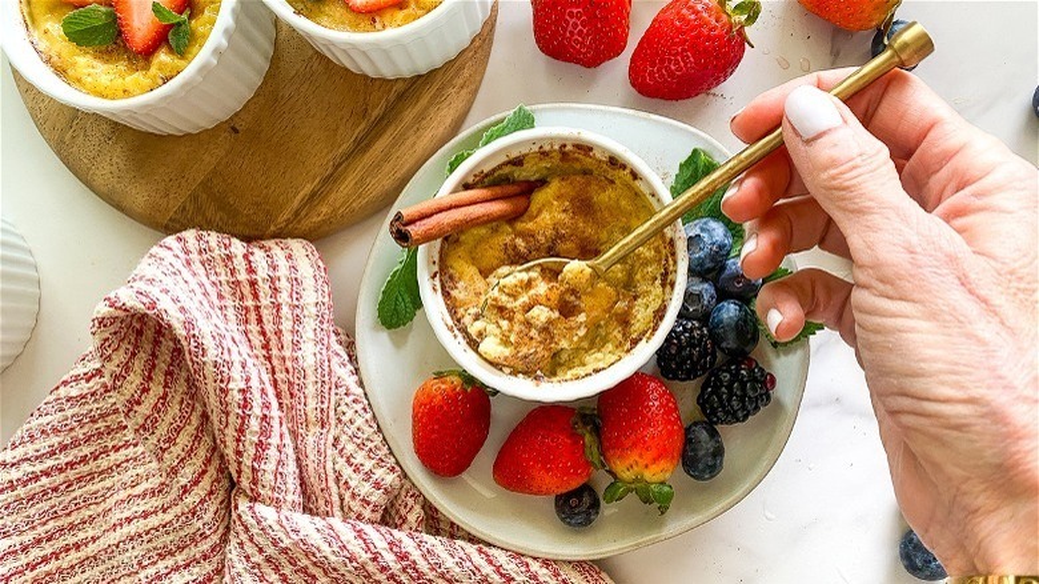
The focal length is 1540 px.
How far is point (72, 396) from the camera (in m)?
0.564
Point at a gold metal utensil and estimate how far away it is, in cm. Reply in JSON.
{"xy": [751, 155], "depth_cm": 49.9}
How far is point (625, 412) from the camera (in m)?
0.539
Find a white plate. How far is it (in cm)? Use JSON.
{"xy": [477, 484], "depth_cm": 56.4}
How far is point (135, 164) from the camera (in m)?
0.577
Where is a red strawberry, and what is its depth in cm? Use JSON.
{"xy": [641, 439], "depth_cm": 53.4}
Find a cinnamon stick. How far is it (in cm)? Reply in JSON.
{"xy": [460, 212], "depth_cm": 53.0}
